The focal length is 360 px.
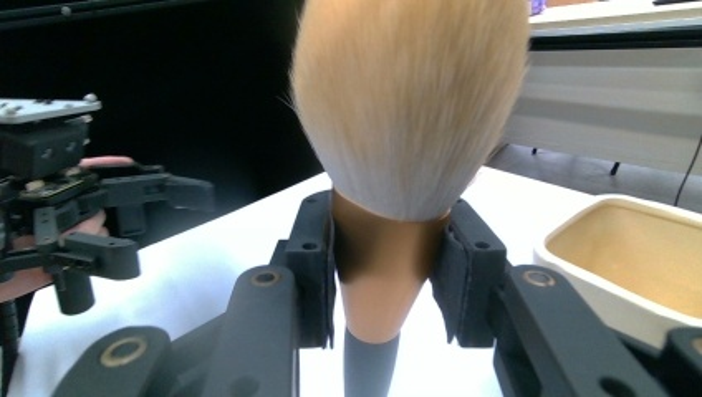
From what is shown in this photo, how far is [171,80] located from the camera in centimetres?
90.8

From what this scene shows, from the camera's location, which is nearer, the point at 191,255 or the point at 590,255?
the point at 590,255

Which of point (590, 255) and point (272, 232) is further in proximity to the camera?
point (272, 232)

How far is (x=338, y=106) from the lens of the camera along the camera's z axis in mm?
63

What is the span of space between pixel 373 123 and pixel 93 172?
282 millimetres

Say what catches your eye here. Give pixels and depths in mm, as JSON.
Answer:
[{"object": "pale bristles", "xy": [409, 91], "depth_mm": 57}]

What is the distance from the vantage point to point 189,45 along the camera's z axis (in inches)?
36.02

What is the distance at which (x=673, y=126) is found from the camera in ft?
3.670

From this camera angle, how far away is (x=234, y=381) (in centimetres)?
4.2

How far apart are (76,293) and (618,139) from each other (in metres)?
1.538

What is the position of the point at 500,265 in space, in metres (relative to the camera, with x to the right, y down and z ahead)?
(0.030, 0.014, 0.072)

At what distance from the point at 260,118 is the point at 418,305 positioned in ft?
2.651

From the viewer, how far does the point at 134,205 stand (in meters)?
0.283

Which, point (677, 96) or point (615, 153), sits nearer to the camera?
point (677, 96)

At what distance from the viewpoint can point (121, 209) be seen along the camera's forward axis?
0.916 ft

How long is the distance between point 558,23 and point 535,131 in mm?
458

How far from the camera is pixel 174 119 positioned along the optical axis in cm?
91.8

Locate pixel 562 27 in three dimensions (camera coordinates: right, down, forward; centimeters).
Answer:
(62.9, -50.8, 106.1)
